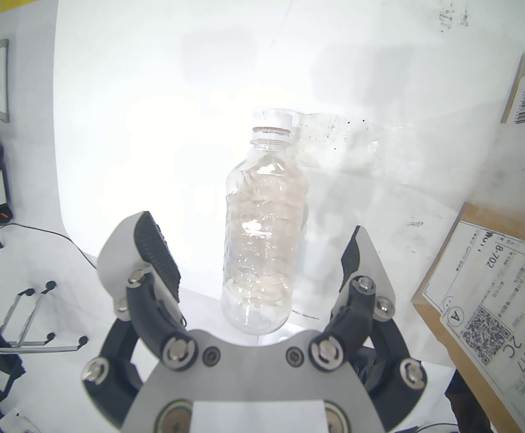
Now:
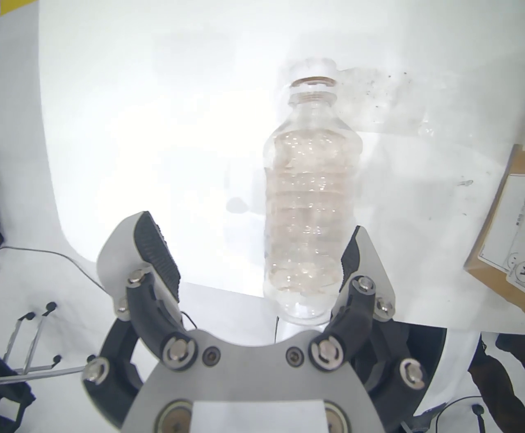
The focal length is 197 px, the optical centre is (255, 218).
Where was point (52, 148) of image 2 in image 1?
[58, 151]
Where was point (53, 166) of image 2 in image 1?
[59, 166]
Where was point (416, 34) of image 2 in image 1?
[378, 84]
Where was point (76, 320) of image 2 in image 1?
[72, 301]
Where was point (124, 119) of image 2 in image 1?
[120, 135]
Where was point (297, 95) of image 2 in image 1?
[255, 139]
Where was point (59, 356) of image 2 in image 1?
[52, 334]
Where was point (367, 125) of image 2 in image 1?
[325, 164]
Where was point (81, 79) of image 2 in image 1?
[87, 95]
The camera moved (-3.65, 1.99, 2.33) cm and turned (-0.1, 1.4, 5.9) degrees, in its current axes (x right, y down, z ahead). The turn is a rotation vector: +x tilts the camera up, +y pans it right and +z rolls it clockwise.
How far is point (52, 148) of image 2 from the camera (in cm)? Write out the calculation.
In image 1: (58, 151)
Lens distortion: too large to triangulate
Depth by eye: about 21.0 cm
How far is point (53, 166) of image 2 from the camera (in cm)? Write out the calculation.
In image 1: (59, 166)
Lens distortion: too large to triangulate
Depth by eye: about 21.7 cm
